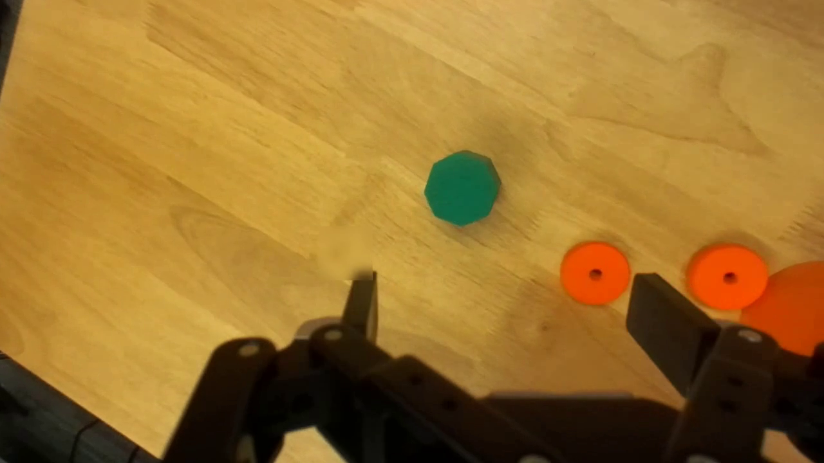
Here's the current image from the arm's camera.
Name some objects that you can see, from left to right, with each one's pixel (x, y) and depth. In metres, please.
green octagonal block: [462, 188]; 0.246 m
orange round object: [591, 272]; 0.273 m
orange round object: [726, 276]; 0.260 m
orange round object: [790, 309]; 0.238 m

